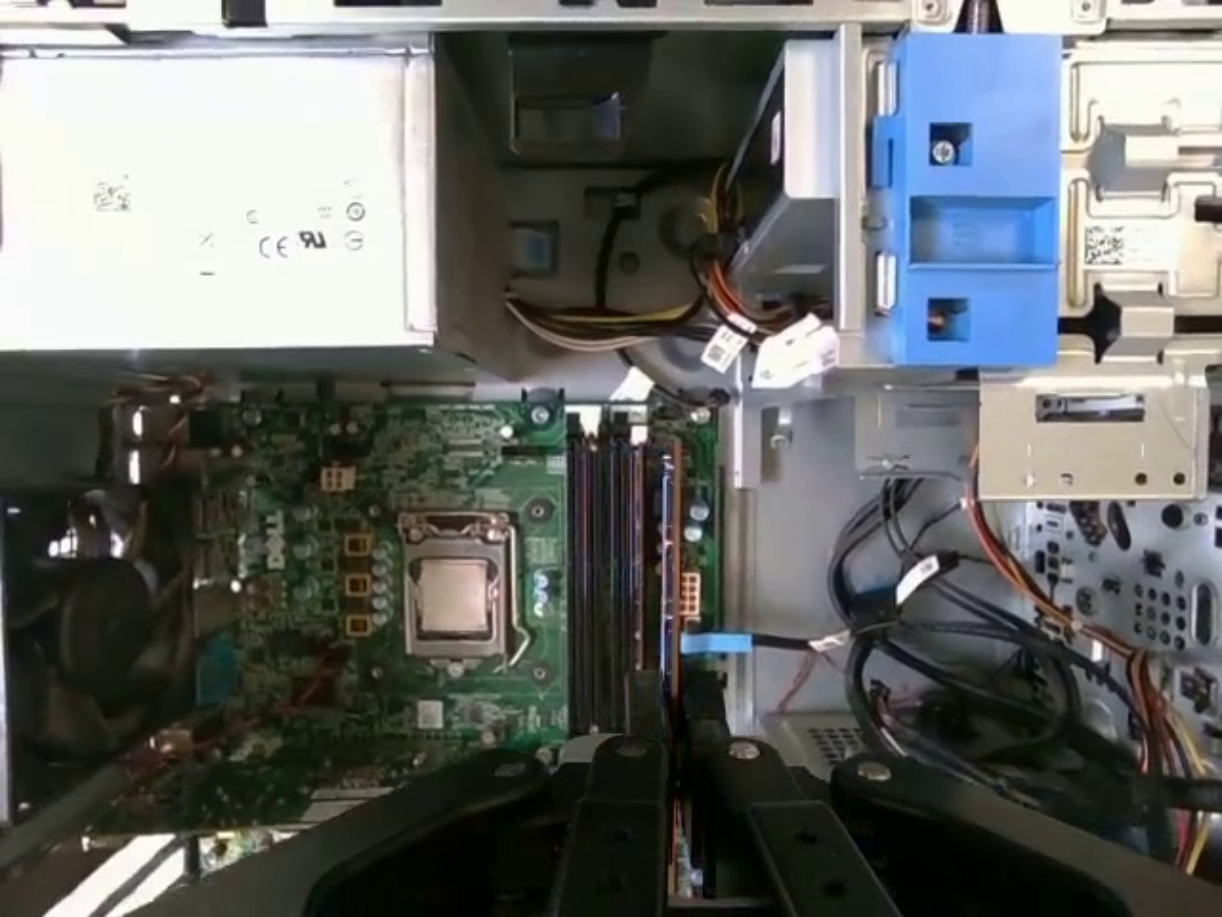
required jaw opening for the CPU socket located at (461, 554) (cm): 4.9
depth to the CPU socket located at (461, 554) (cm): 34.1
